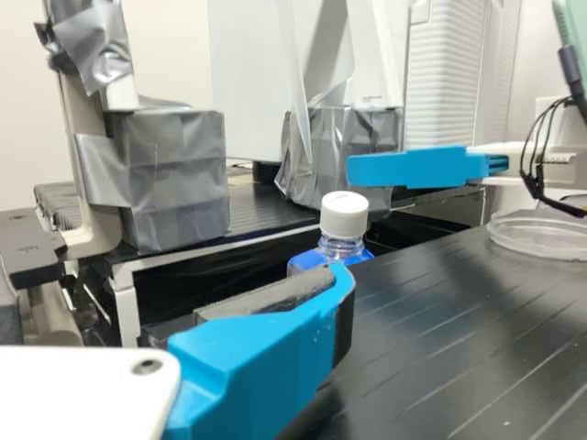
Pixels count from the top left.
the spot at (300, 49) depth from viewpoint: 21.1 in
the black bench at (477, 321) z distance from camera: 8.5 in
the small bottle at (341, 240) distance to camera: 12.7 in
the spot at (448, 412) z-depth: 5.9 in
